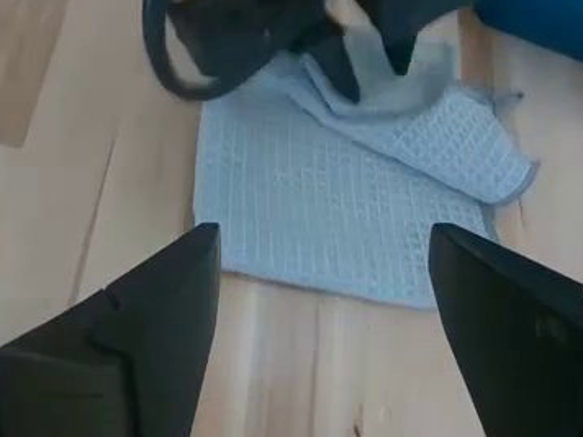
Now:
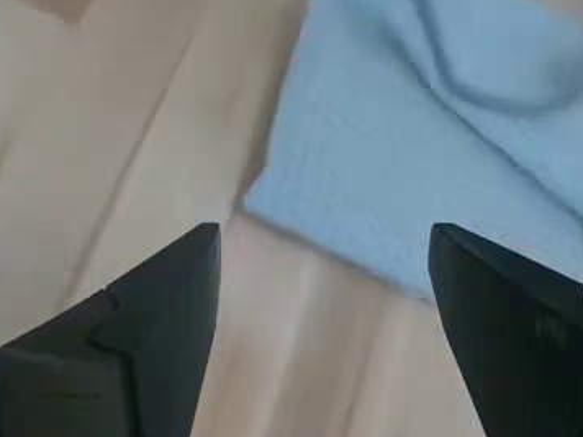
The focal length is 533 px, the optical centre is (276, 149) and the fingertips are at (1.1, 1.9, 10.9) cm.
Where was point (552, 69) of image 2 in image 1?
[422, 83]
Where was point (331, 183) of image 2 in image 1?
[256, 223]
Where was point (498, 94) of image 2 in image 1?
[380, 114]
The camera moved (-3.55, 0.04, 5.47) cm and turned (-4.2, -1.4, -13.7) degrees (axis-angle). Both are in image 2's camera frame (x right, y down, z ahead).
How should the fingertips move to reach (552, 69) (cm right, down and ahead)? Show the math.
Same point in image 1: (422, 83)
Lens distortion: small
Corrected for the turn = (422, 83) rotated by (4.2, 1.4, 13.7) degrees = (454, 81)
Shift in x = 454 − 552 = -98 px
Pixels from centre = 454 − 276 = 178 px
Depth = (focal length × move right − pixels from centre × move ahead) / shift = (533 × (-3.55) − 178 × 5.47) / (-98) = (-1892.15 − 973.66) / (-98) = -2865.81 / (-98) = 29.2 cm
Right of the camera = (x − centre x) × depth / focal length = (552 − 276) × 29.2 / 533 = 15.1 cm
Down from the camera = (y − centre y) × depth / focal length = (69 − 149) × 29.2 / 533 = -4.4 cm
Offset = (right, down, depth) − fingertips = (15.1, -4.4, 29.2) − (1.1, 1.9, 10.9) = (14.0, -6.3, 18.3) cm
Would closing now pinch that exact spot? no
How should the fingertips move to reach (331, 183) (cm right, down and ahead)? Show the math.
Same point in image 1: (256, 223)
Lens distortion: small
Corrected for the turn = (256, 223) rotated by (4.2, 1.4, 13.7) degrees = (257, 179)
Shift in x = 257 − 331 = -74 px
Pixels from centre = 257 − 276 = -19 px
Depth = (focal length × move right − pixels from centre × move ahead) / shift = (533 × (-3.55) − (-19) × 5.47) / (-74) = (-1892.15 − (-103.93)) / (-74) = -1788.22 / (-74) = 24.2 cm
Right of the camera = (x − centre x) × depth / focal length = (331 − 276) × 24.2 / 533 = 2.5 cm
Down from the camera = (y − centre y) × depth / focal length = (183 − 149) × 24.2 / 533 = 1.5 cm
Offset = (right, down, depth) − fingertips = (2.5, 1.5, 24.2) − (1.1, 1.9, 10.9) = (1.4, -0.4, 13.3) cm
Would closing now pinch that exact spot? no
